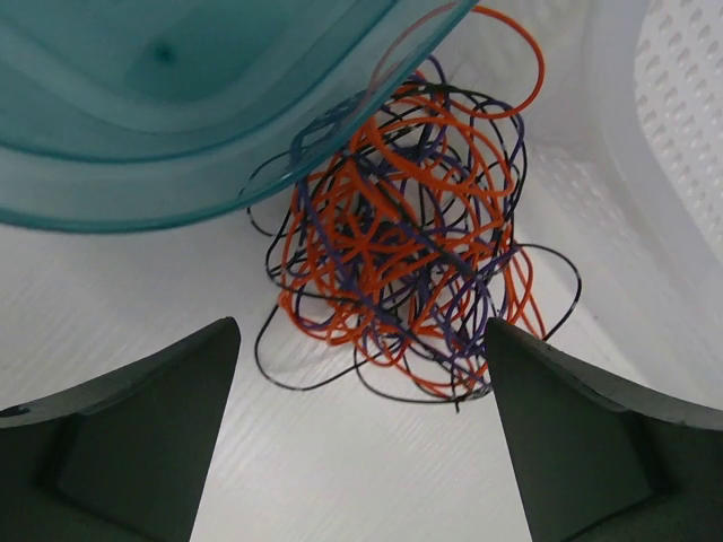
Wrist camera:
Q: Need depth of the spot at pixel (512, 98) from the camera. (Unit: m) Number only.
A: 0.192
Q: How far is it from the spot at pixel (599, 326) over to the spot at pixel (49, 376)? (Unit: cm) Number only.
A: 26.4
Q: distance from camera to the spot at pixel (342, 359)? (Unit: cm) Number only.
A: 20.5
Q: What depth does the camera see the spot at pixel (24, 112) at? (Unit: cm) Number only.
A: 15.6
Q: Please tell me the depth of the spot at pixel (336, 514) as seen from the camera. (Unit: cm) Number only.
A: 22.1
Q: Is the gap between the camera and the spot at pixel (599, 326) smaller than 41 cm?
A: Yep
